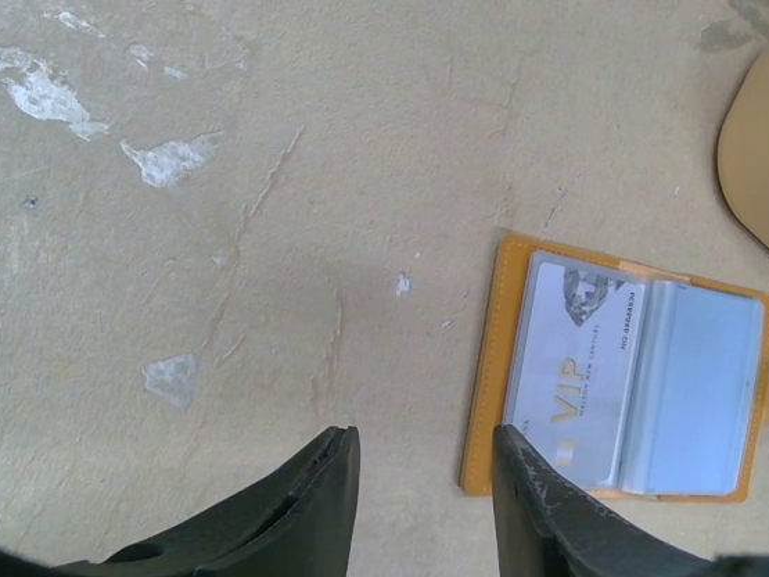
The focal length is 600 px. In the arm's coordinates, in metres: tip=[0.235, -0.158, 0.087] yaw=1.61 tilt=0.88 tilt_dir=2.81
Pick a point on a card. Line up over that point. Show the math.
Card: at (574, 361)
Where the gripper would land: (348, 402)
Error right in the image ~ 0.091 m
Error up in the image ~ 0.013 m
Image right, in the arm's axes = (cos(yaw), sin(yaw)) = (cos(1.61), sin(1.61)) = (-0.039, 0.999)
Image up, in the arm's axes = (-sin(yaw), cos(yaw)) = (-0.999, -0.039)
Move = error right * image right + error up * image up = 0.091 * (-0.039, 0.999) + 0.013 * (-0.999, -0.039) = (-0.017, 0.090) m
New position = tip + move = (0.235, -0.158) + (-0.017, 0.090) = (0.218, -0.068) m
Length of the move = sqrt((-0.017)**2 + 0.090**2) = 0.092 m
Already lined up (within 0.02 m)? 0.092 >= 0.02, so no
